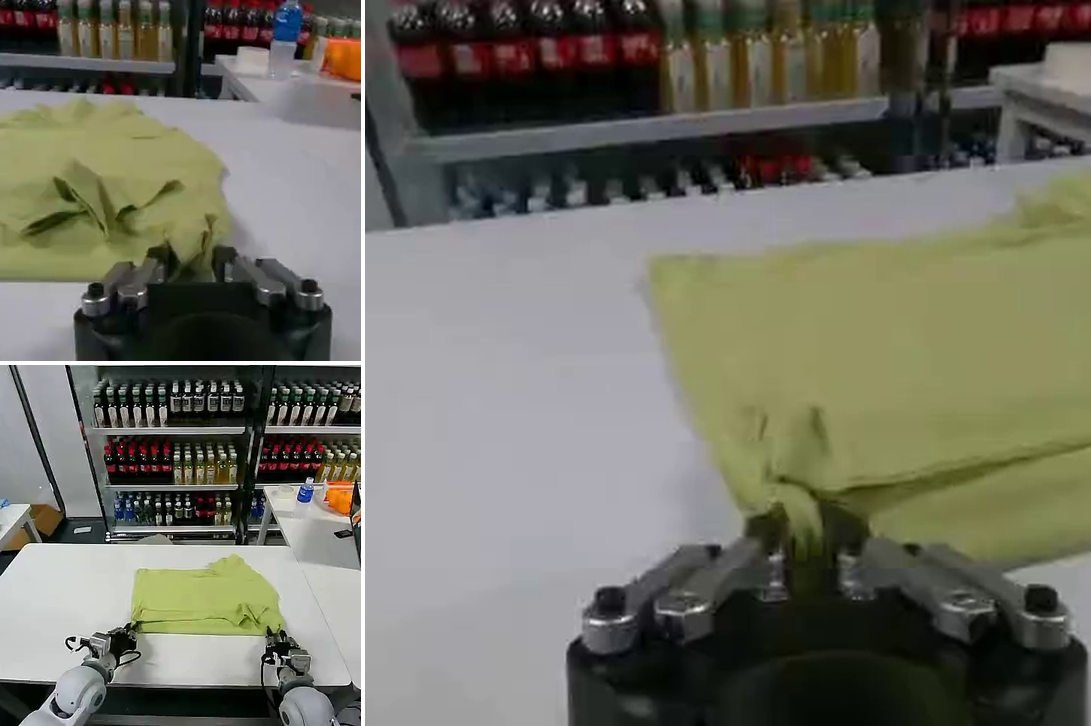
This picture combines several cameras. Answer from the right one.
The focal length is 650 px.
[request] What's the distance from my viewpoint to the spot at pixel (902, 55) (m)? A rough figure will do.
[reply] around 1.20 m
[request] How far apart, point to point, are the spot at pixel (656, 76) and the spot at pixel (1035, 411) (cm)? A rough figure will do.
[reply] around 111 cm
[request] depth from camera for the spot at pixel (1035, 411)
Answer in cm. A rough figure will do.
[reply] around 28 cm
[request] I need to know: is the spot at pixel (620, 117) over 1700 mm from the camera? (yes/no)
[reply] no
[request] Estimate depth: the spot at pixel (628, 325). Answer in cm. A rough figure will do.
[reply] around 39 cm
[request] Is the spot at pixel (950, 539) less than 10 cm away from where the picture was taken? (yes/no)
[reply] no
